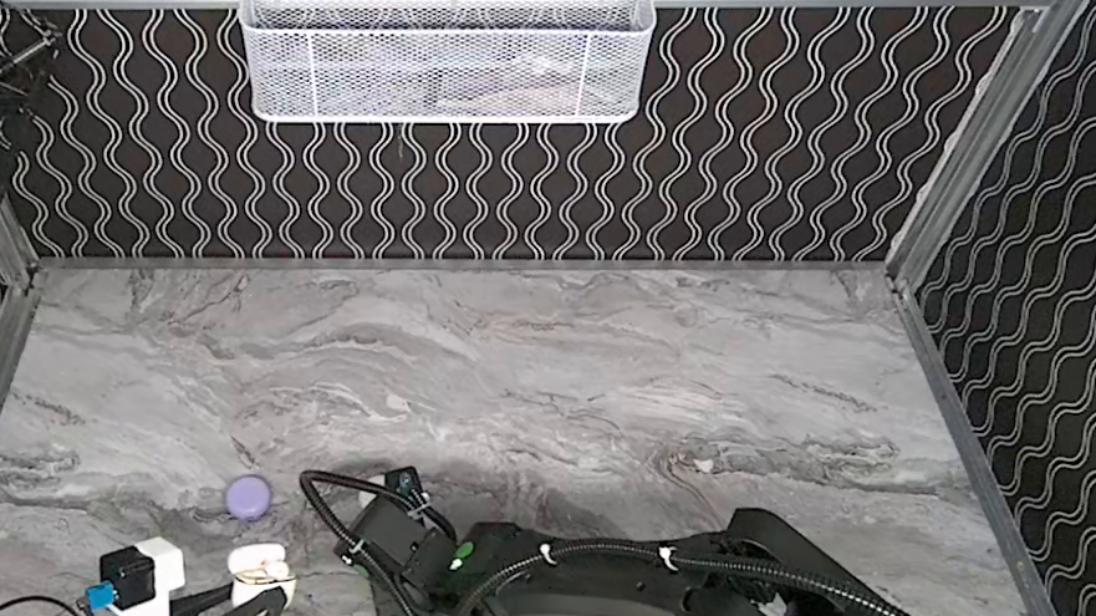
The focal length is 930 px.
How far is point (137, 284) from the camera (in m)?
1.215
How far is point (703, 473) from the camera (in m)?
1.037
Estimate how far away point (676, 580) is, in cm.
56.1
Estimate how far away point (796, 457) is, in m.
1.046
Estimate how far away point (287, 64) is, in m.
0.882
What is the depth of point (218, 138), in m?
1.129
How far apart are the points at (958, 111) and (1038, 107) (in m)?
0.081
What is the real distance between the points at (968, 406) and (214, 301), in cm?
94.9
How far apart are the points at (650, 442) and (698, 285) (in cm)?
27.0
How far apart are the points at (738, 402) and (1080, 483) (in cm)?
33.8
